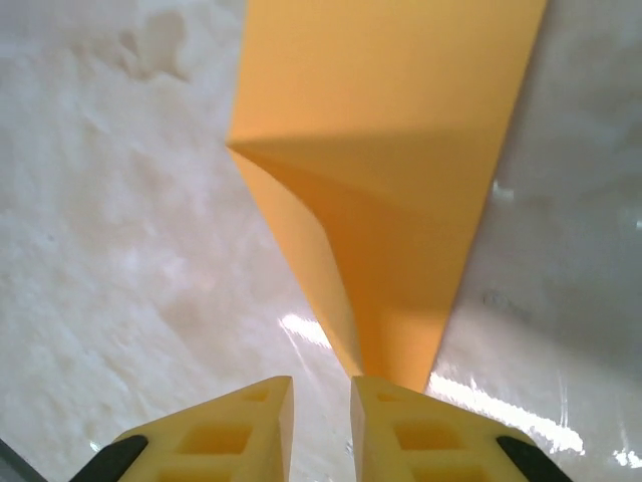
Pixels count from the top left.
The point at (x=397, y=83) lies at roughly 116 millimetres from the camera.
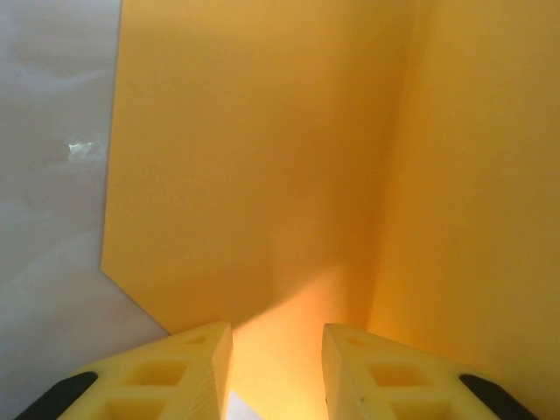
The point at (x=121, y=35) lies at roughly 64 millimetres from the camera.
